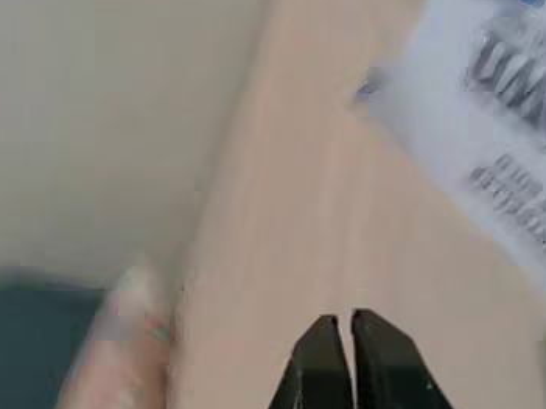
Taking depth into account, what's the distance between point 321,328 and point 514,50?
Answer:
Roughly 71 millimeters
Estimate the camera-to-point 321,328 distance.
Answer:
Roughly 97 millimeters
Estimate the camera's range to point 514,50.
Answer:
Roughly 127 millimeters
